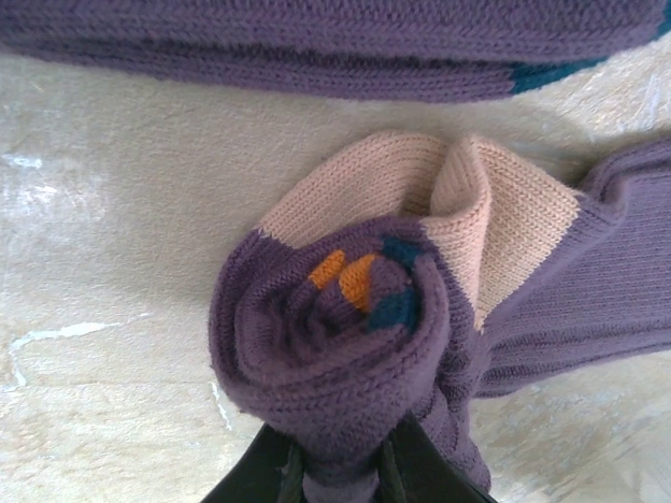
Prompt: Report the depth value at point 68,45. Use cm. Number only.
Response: 6.2

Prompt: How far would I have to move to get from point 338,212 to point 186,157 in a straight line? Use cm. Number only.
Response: 3.3

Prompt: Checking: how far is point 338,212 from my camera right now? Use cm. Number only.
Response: 9.1

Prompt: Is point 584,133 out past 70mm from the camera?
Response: Yep

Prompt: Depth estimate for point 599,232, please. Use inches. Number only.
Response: 3.5

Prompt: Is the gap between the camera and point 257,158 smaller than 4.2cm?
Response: Nope

